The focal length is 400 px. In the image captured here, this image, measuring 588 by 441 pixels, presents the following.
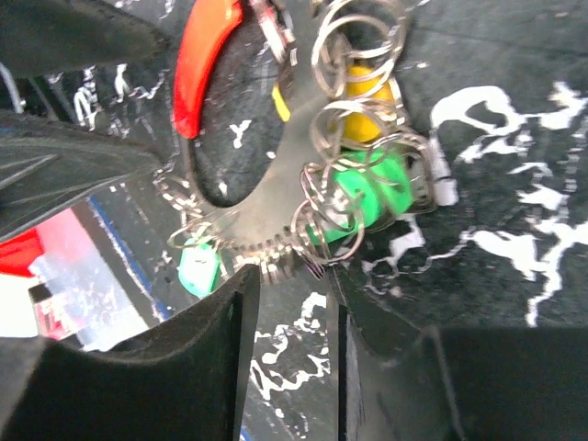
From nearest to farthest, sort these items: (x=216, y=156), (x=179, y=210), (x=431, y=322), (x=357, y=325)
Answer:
(x=357, y=325), (x=431, y=322), (x=216, y=156), (x=179, y=210)

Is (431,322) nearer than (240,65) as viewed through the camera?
Yes

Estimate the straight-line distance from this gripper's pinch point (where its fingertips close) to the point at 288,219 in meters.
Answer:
0.02

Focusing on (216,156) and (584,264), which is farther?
(216,156)

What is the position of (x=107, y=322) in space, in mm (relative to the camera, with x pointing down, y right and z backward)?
(119, -217, -472)

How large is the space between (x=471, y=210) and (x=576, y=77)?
0.04 metres

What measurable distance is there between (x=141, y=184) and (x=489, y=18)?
0.737 ft

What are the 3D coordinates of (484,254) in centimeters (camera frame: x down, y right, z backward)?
(1.0, 5.5, -11.2)

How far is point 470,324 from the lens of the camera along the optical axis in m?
0.12

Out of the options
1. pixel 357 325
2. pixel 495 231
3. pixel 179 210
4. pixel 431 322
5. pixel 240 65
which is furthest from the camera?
pixel 179 210

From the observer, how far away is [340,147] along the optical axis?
0.12 metres

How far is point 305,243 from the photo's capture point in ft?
0.48

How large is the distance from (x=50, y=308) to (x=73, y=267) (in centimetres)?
32.8

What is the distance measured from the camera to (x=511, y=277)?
109 millimetres

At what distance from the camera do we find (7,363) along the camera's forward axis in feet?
0.11

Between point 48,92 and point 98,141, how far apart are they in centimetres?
23.6

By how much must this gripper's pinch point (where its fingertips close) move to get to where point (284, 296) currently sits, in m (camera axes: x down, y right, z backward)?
(0.017, -0.003, -0.043)

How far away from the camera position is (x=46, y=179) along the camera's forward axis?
6.02 inches

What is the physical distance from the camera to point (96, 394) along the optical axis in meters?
0.04

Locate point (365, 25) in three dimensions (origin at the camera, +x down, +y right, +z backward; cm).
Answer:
(-5.6, 2.1, -11.4)

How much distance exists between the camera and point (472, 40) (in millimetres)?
95

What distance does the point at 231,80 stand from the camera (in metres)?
0.16

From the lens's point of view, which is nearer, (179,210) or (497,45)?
(497,45)

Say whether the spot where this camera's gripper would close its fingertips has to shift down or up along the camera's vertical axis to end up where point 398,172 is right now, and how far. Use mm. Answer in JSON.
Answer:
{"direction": "up", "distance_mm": 33}

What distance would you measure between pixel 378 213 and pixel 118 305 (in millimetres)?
363

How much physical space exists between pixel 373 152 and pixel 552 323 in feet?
0.23

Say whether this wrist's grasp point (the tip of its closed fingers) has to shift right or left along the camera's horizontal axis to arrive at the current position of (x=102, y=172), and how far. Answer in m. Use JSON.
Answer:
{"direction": "left", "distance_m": 0.072}
